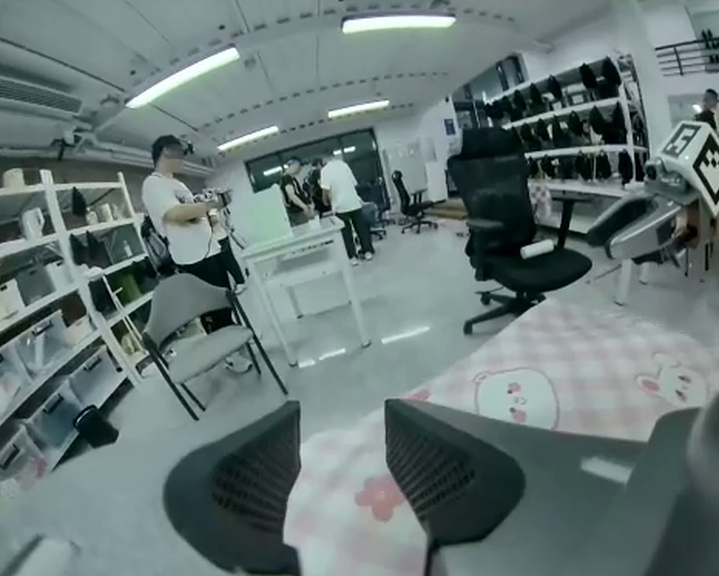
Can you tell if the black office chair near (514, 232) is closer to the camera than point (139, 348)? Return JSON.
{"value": true}
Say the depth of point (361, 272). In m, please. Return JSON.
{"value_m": 2.88}
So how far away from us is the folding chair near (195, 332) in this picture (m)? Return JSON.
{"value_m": 2.23}
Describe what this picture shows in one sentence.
A gripper's two dark jaws are held over a table with a patterned cloth, in a bright workshop-like room with chairs, shelves and several people standing.
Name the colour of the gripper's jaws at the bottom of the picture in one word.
Black
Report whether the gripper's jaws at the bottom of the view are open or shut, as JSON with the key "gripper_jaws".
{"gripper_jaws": "open"}
